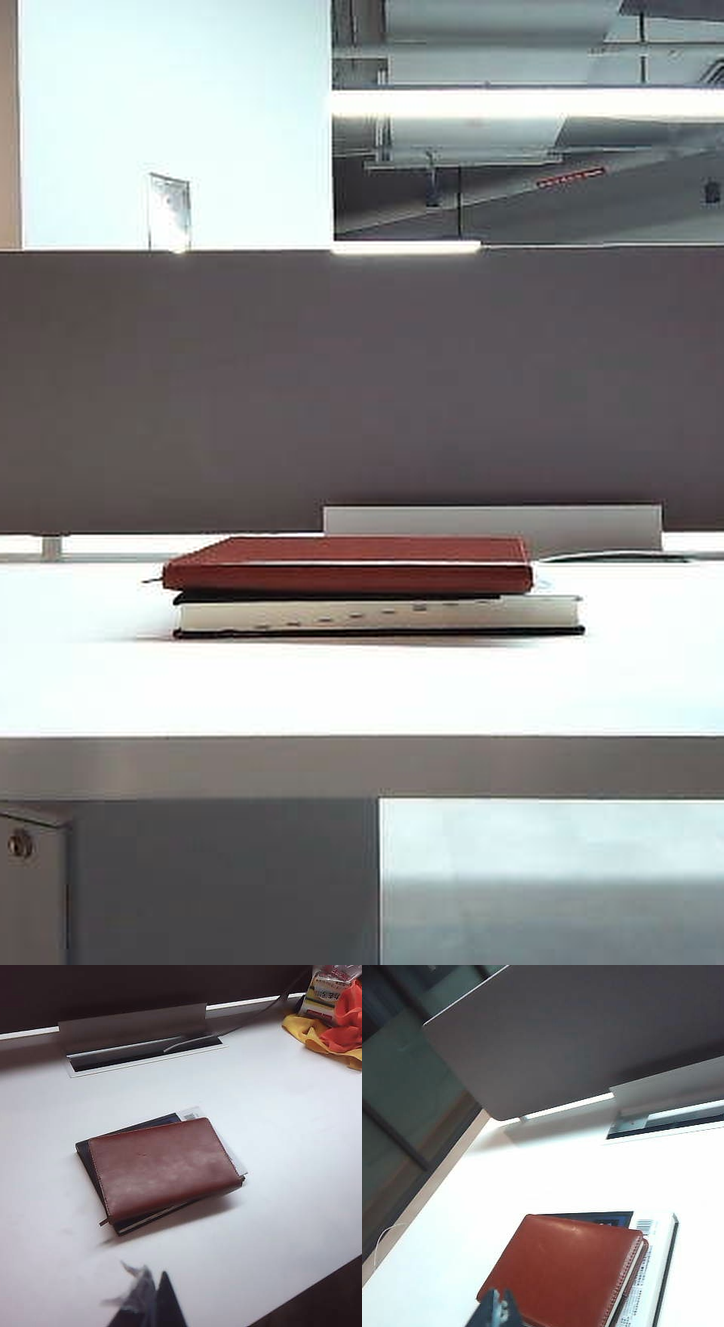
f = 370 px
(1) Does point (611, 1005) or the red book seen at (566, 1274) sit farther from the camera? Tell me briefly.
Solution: Point (611, 1005) is deeper.
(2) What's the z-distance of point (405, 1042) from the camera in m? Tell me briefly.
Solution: It's roughly 3.19 m from the lens.
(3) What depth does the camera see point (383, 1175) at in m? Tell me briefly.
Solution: The camera is 2.80 m from point (383, 1175).
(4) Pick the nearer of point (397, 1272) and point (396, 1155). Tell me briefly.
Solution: Looks like point (397, 1272).
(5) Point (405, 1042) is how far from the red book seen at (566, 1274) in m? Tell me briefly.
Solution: That's roughly 3.18 m.
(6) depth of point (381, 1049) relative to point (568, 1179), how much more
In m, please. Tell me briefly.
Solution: My estimate is 2.31 m.
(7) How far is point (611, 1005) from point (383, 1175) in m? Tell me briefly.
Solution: 2.58 m
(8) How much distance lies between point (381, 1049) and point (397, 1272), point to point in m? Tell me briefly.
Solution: About 2.65 m.
